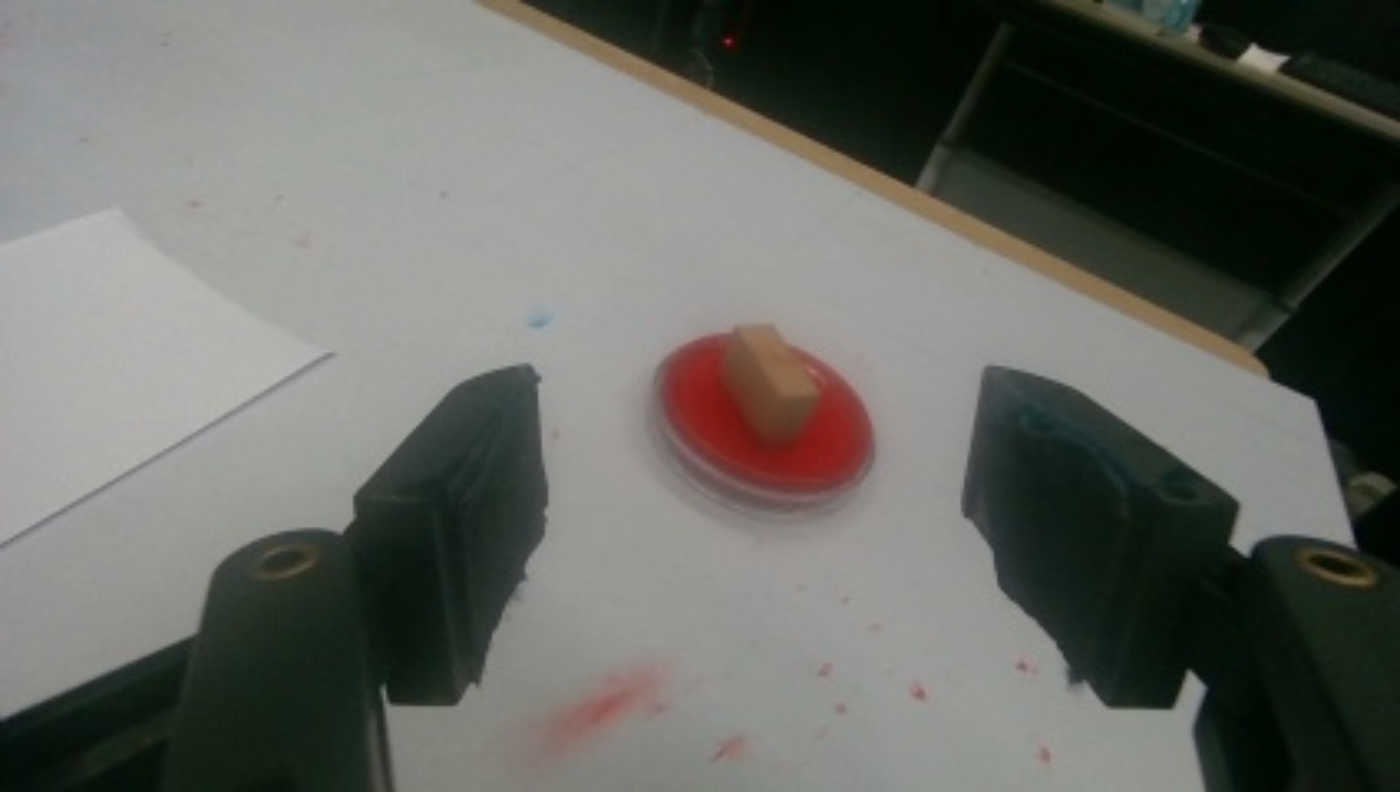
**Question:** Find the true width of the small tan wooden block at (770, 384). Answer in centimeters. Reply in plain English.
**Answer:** Best guess: 2.6 cm.

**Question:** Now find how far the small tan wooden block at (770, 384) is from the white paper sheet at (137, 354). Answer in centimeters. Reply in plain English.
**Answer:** I get 19.0 cm.

